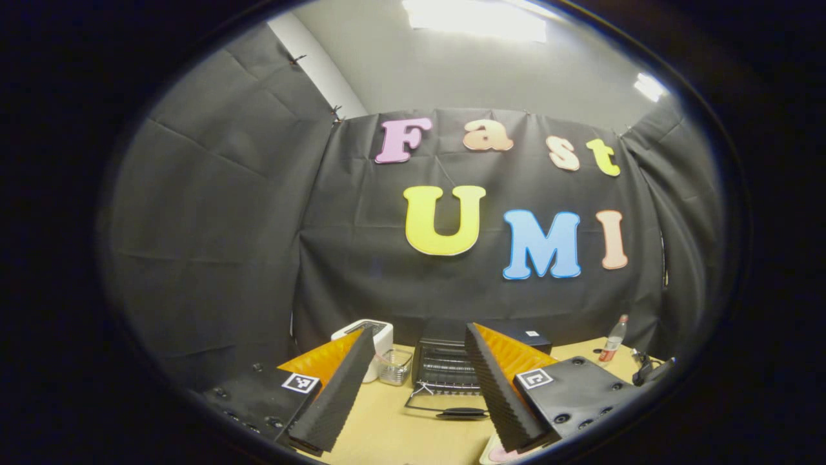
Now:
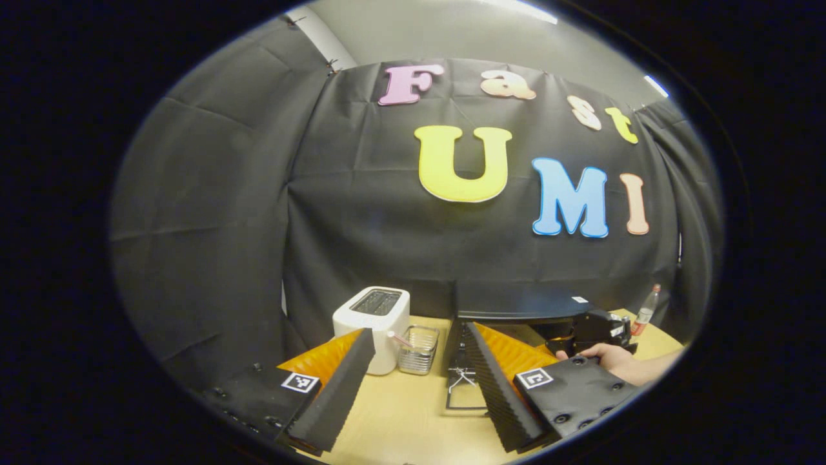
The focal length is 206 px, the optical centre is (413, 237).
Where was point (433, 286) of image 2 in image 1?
[415, 321]
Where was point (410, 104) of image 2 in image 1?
[402, 163]
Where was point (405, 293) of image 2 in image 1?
[389, 325]
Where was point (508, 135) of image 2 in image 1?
[482, 193]
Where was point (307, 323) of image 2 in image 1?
[309, 343]
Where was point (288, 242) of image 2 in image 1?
[298, 279]
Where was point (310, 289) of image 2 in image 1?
[315, 319]
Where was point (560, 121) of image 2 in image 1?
[536, 168]
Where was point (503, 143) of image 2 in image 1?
[477, 201]
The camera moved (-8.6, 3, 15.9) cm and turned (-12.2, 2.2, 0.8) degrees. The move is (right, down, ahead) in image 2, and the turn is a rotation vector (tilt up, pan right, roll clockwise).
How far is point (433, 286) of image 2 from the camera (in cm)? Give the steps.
In image 1: (415, 321)
Lens distortion: too large to triangulate
Estimated depth ≈ 69.1 cm
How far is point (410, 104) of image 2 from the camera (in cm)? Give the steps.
In image 1: (402, 163)
Lens distortion: too large to triangulate
Estimated depth ≈ 70.5 cm
